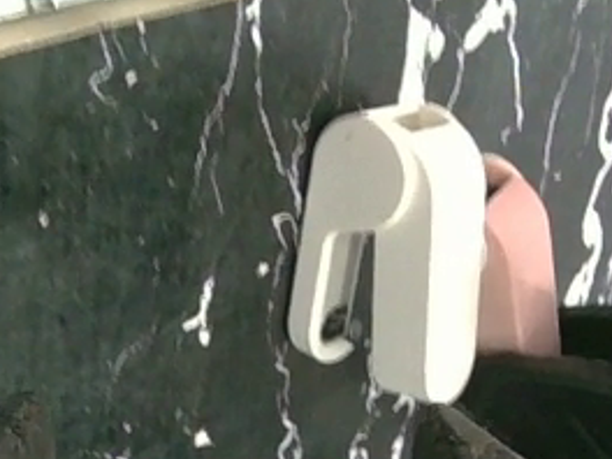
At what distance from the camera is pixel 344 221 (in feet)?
0.746

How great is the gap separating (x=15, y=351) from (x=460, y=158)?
0.104 m

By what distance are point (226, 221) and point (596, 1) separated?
0.166 m

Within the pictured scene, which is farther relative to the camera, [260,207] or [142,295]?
[260,207]

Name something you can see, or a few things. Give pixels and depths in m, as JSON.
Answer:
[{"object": "stapler", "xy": [392, 256], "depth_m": 0.223}]

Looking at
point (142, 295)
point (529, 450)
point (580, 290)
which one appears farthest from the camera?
point (580, 290)

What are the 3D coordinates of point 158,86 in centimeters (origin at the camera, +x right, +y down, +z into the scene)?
(-2.7, -2.6, 18.5)

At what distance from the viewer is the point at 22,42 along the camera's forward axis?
14.5 centimetres

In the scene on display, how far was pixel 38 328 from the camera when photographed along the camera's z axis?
181 mm

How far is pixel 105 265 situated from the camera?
18.9cm

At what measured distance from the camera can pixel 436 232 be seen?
21.8 cm

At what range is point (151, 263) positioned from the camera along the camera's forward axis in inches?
7.85

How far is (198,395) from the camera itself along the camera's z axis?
22.7cm

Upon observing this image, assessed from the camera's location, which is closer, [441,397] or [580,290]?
[441,397]

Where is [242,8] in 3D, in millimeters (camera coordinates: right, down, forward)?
(-13, -42, 196)

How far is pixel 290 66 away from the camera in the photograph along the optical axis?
0.699ft

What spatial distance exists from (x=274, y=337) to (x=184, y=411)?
0.103 feet

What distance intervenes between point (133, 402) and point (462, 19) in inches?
5.07
